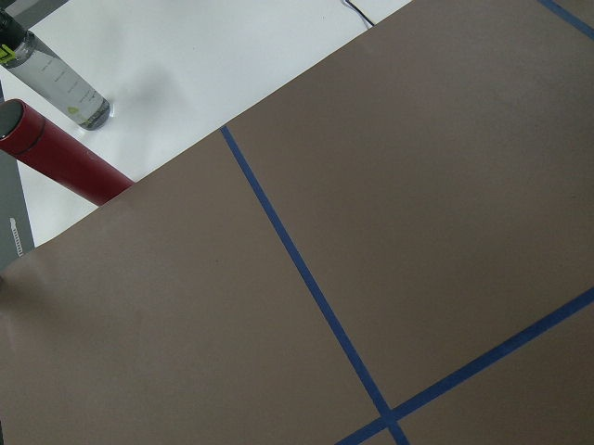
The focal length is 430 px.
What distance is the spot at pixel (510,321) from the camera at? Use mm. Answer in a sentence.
Seen from the camera, the spot at pixel (510,321) lies at a depth of 386 mm.

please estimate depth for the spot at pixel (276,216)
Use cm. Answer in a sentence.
From the lens, the spot at pixel (276,216) is about 49.9 cm away.

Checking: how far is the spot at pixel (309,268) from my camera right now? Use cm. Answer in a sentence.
The spot at pixel (309,268) appears at a camera distance of 46.2 cm.

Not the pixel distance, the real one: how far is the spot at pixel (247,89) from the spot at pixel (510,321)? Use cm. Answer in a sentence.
Measured point to point, the spot at pixel (247,89) and the spot at pixel (510,321) are 53.3 cm apart.

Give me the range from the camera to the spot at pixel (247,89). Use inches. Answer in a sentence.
The camera sees the spot at pixel (247,89) at a depth of 28.3 in.

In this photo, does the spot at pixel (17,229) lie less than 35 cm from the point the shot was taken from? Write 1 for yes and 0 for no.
0

